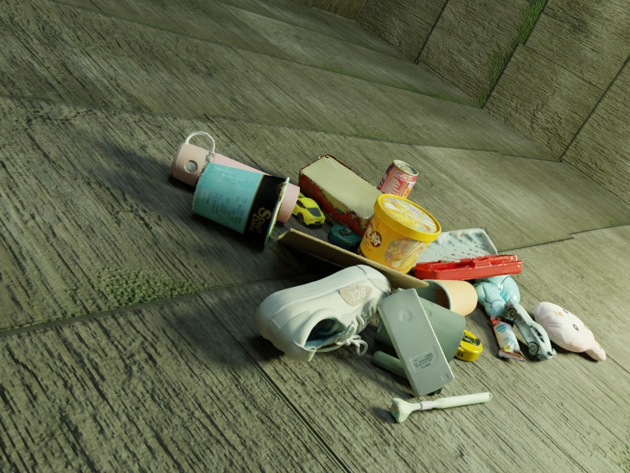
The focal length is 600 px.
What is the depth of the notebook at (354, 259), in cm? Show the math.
Edges: (282, 233), (419, 288)
True span ≈ 22.1 cm
Apparent span = √((419 - 282)² + (288 - 233)²) = 148 px
Distance from the camera = focal length · true span / apparent span = 600 · 22.1 / 148 = 89.6 cm
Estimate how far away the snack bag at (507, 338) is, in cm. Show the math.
Edges: (496, 316), (513, 359)
True span ≈ 7.7 cm
Apparent span = √((513 - 496)² + (359 - 316)²) = 46 px
Distance from the camera = focal length · true span / apparent span = 600 · 7.7 / 46 = 100.4 cm
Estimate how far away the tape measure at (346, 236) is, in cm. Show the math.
Edges: (329, 231), (360, 244)
True span ≈ 5.8 cm
Apparent span = √((360 - 329)² + (244 - 231)²) = 34 px
Distance from the camera = focal length · true span / apparent span = 600 · 5.8 / 34 = 102.4 cm
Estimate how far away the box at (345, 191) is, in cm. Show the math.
Edges: (303, 167), (371, 216)
True span ≈ 15.2 cm
Apparent span = √((371 - 303)² + (216 - 167)²) = 84 px
Distance from the camera = focal length · true span / apparent span = 600 · 15.2 / 84 = 108.6 cm
